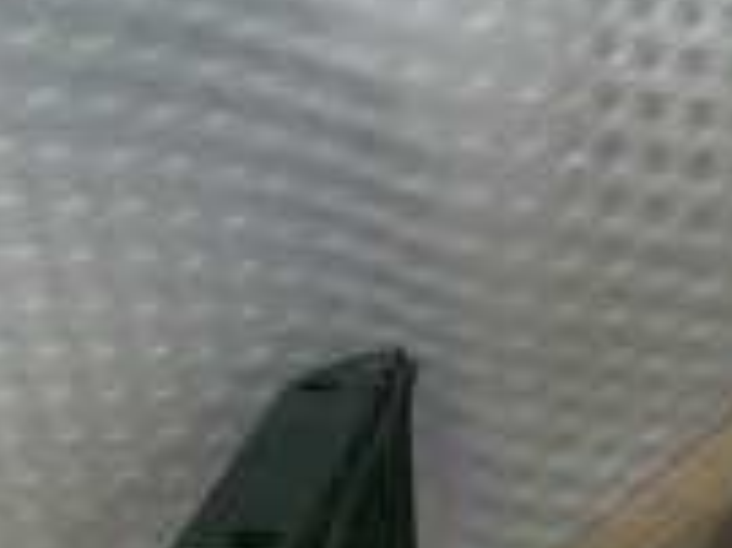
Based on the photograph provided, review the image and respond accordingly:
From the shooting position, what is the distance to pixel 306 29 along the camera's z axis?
0.109 meters

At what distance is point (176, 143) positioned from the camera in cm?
11.0

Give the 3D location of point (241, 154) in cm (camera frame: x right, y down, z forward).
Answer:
(-1.1, -1.0, 11.1)

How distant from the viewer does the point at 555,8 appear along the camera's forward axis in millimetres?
107

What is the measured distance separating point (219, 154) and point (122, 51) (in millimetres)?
12

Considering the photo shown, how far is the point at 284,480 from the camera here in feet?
0.259

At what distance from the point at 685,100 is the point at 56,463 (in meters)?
0.063

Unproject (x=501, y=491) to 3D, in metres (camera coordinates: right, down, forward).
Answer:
(0.012, 0.018, 0.098)

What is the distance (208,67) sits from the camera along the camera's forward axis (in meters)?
0.110

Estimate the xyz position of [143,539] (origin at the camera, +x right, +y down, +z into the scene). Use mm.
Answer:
(-18, 23, 102)

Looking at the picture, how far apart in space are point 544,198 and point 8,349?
0.166 feet

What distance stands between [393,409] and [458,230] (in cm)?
2.0

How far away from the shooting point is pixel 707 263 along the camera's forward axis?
0.340 ft

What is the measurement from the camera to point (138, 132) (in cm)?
11.0

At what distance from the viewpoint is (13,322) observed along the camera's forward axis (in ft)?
0.371

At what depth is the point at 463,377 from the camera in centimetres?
9.8

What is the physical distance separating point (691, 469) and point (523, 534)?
1.5 centimetres

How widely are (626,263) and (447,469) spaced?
0.026 meters
